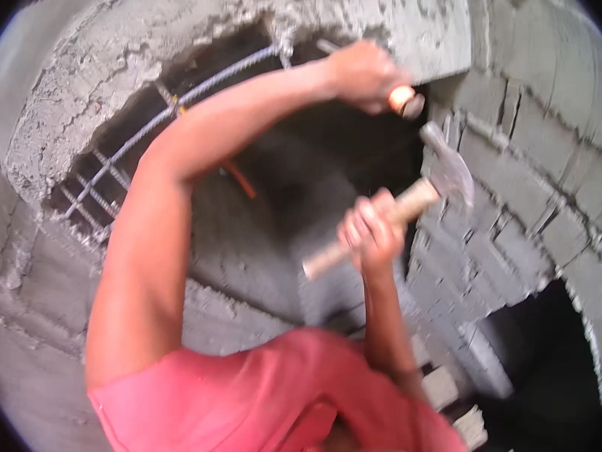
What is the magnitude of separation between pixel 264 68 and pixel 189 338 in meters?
0.701

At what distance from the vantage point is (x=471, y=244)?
87.8 centimetres

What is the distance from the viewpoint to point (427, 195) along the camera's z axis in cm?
24.9

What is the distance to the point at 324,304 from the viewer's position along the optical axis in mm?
2050

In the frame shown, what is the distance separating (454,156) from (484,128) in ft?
1.599

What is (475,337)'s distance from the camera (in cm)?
121.1

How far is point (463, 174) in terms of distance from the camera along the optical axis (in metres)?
0.209

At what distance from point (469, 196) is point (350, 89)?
192mm

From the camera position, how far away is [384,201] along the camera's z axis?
11.82 inches

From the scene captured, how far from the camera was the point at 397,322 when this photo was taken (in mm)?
332

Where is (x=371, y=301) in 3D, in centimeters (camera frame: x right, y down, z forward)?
(11.2, 12.0, 34.3)

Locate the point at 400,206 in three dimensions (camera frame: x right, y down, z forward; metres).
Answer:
(0.128, -0.024, 0.279)

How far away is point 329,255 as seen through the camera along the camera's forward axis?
371 mm

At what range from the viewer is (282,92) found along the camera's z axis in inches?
9.21

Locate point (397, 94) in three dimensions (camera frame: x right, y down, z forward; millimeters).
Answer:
(118, -161, 232)
